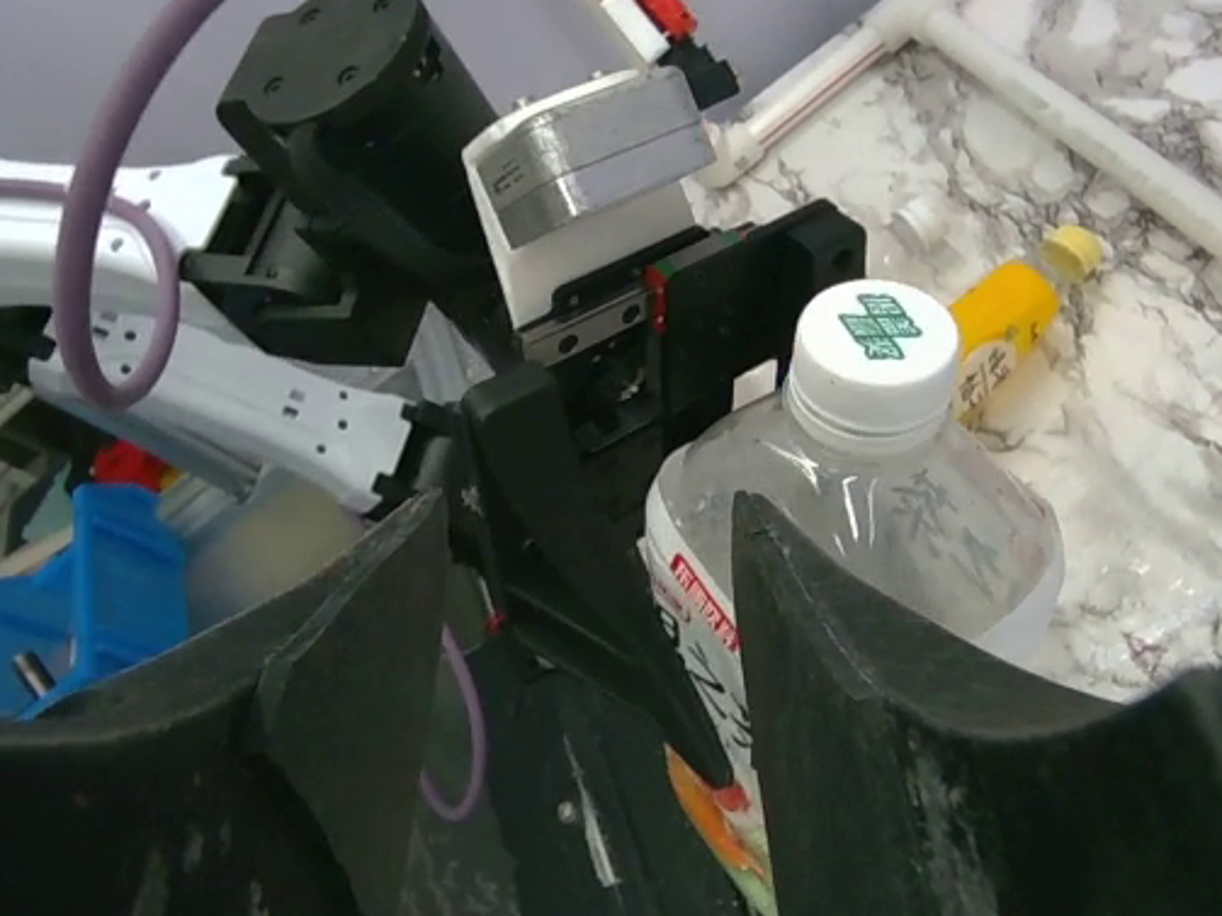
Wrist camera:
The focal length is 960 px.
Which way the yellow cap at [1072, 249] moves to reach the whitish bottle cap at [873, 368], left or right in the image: left.
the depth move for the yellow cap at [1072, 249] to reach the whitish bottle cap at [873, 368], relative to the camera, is closer
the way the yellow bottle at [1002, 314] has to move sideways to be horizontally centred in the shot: left.
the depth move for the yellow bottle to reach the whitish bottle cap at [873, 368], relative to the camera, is closer
